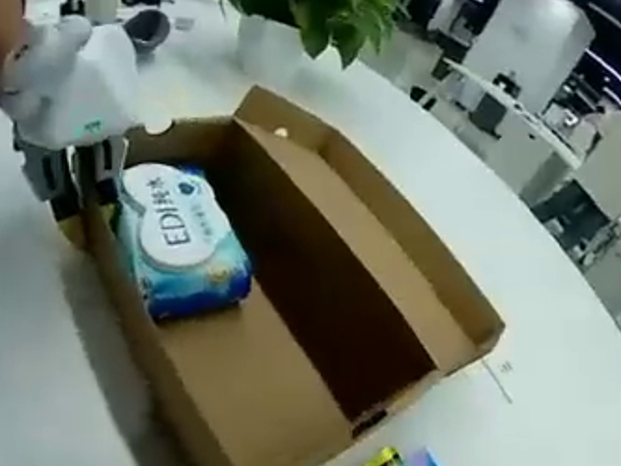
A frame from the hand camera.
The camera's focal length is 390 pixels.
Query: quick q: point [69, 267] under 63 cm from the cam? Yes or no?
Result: yes
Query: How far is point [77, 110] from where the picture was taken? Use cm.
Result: Around 17.3 cm.
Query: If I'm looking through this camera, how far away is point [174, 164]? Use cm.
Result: 35.3 cm, roughly.
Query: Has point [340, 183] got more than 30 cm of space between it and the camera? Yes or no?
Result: yes
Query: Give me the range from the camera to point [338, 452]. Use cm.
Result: Looks like 18.1 cm.
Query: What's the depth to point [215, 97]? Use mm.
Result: Looks like 595 mm.
